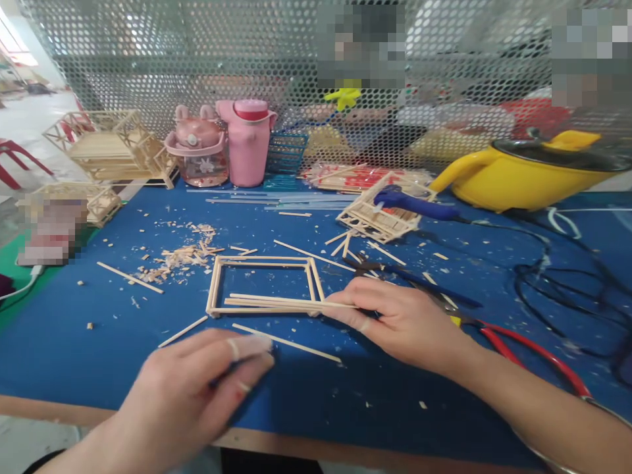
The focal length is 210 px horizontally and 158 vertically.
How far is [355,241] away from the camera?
40.0 cm

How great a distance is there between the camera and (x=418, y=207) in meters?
0.381

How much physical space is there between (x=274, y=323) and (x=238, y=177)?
377 mm

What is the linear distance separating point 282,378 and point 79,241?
1.317ft

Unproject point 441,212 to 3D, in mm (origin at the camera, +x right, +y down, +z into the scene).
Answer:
(166, -47, 377)

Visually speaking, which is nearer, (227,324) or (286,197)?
(227,324)

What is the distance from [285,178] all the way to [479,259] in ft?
1.274

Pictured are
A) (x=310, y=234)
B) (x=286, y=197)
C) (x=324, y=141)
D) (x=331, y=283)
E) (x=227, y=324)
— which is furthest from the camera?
(x=324, y=141)

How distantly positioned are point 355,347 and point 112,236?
411 mm

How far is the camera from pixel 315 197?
47.9cm

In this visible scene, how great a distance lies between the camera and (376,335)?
21.6cm

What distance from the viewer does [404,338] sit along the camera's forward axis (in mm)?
207

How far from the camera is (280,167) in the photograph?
1.674 ft

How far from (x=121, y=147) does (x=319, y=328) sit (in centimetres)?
55.6

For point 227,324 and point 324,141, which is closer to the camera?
point 227,324

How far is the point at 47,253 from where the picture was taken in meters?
0.192

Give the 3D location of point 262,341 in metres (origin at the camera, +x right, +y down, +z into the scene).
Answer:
(-0.040, 0.105, 0.155)

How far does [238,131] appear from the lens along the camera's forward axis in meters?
0.339

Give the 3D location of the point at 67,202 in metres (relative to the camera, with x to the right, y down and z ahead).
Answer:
(-0.515, -0.099, 0.287)

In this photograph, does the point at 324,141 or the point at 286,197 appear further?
the point at 324,141

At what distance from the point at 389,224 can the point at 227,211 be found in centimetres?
28.3

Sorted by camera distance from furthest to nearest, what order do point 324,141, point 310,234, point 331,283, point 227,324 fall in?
1. point 324,141
2. point 310,234
3. point 331,283
4. point 227,324

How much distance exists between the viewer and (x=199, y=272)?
10.38 inches
